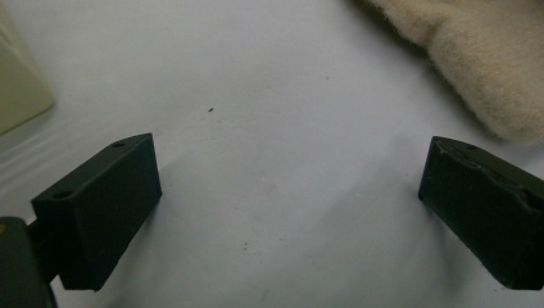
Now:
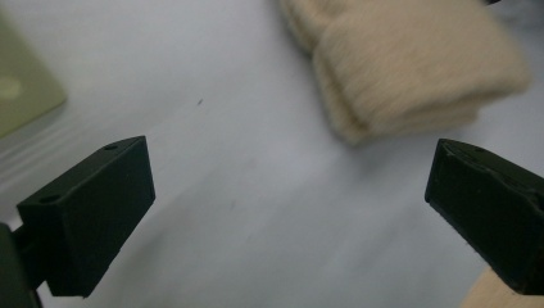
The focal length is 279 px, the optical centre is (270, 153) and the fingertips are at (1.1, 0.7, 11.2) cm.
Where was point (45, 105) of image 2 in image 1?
[29, 110]
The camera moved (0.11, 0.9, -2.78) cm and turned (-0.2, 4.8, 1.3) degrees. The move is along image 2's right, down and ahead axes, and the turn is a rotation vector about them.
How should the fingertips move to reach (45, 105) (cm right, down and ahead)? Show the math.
In image 1: (29, 110)
Lens distortion: small
With the camera's turn undone = (29, 110) rotated by (0.2, -4.8, -1.3) degrees = (-16, 112)
Disparity in x = -16 − 45 = -61 px
Pixels from centre = -16 − 270 = -286 px
Depth = (focal length × move right − pixels from centre × move ahead) ÷ disparity = (279 × 0.11 − (-286) × (-2.78)) ÷ (-61) = (30.69 − 795.08) ÷ (-61) = -764.39 ÷ (-61) = 12.5 cm
Right of the camera = (x − centre x) × depth ÷ focal length = (45 − 270) × 12.5 ÷ 279 = -10.1 cm
Down from the camera = (y − centre y) × depth ÷ focal length = (105 − 153) × 12.5 ÷ 279 = -2.2 cm
From the fingertips = (right, down, depth) − fingertips = (-10.1, -2.2, 12.5) − (1.1, 0.7, 11.2) = (-11.2, -2.9, 1.3) cm
Between the fingers? no
